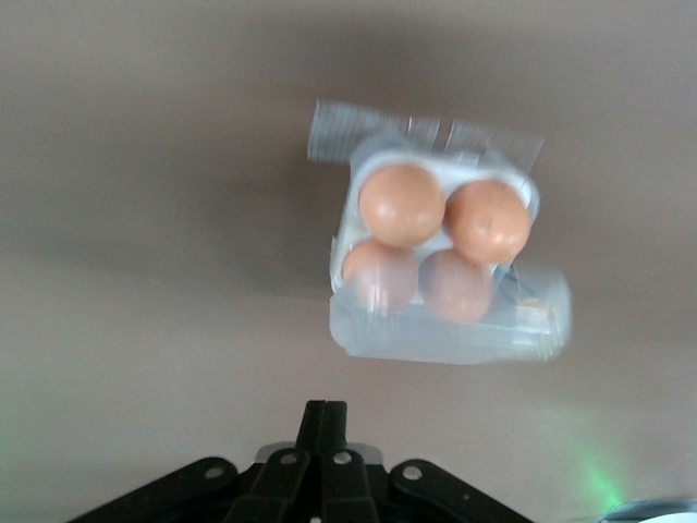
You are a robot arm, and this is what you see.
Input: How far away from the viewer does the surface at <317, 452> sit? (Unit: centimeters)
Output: 12.4
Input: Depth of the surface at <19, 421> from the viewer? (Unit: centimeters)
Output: 36.0
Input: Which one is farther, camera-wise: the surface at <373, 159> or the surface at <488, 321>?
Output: surface at <488, 321>
